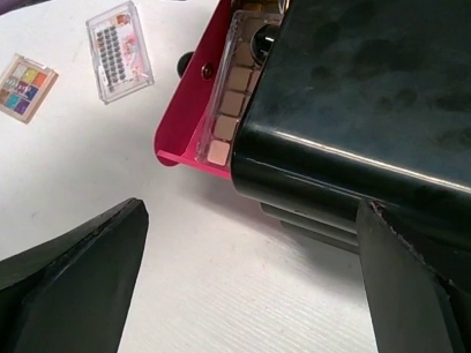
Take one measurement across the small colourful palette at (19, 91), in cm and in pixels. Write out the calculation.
Actual size ≈ 7.2 cm
Edges: (6, 113), (37, 63)
Size in the image = √((37 − 6)² + (113 − 63)²) = 59 px
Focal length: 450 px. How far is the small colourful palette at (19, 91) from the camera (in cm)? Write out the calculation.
Distance from the camera = focal length × actual size / size in the image = 450 × 7.2 / 59 = 54.9 cm
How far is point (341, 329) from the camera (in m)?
0.37
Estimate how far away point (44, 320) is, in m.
0.08
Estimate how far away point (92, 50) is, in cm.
54.4
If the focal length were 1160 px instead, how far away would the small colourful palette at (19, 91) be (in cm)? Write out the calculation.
Distance from the camera = focal length × actual size / size in the image = 1160 × 7.2 / 59 = 141.6 cm
